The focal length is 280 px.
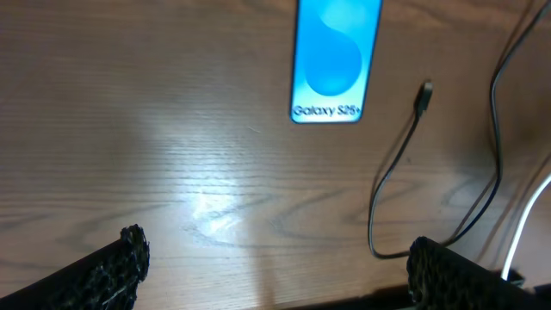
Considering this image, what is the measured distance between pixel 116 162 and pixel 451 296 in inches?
10.47

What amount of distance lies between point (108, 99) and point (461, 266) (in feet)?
0.84

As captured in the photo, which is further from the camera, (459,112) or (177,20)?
(459,112)

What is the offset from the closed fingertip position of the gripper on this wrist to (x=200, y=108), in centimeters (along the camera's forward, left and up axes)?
(15.6, 6.8, 7.6)

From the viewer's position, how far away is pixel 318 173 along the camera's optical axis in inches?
12.27

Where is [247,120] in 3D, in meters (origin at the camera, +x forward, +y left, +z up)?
(0.267, 0.029, 0.033)

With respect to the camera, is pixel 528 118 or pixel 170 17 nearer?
pixel 170 17

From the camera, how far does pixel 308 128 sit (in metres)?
0.28

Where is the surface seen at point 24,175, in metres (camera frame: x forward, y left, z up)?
(0.240, 0.220, -0.017)

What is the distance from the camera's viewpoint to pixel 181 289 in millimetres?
339

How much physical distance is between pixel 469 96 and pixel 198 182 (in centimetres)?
31.4

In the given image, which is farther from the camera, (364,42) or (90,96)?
(364,42)

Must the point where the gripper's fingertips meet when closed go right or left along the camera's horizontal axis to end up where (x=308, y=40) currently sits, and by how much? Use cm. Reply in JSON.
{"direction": "right", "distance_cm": 2.8}

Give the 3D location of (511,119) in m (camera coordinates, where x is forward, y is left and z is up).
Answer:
(0.345, -0.292, 0.045)

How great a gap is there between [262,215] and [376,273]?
218 millimetres

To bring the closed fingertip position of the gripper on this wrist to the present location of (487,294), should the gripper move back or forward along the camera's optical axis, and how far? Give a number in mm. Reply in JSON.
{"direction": "back", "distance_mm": 32}

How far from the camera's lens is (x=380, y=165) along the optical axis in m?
0.33

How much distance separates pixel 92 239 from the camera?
282mm

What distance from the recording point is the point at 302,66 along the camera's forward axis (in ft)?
0.81

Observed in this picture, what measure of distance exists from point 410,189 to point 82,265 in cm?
35.9

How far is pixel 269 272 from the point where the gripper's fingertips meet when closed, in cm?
29.1

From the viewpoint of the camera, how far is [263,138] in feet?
0.91

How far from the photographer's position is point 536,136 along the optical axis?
36.9 cm

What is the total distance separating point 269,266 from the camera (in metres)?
0.36

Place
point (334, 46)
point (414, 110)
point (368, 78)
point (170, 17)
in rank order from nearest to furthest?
point (170, 17)
point (334, 46)
point (368, 78)
point (414, 110)

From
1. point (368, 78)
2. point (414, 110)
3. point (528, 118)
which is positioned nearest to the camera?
point (368, 78)

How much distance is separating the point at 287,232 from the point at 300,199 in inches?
1.93
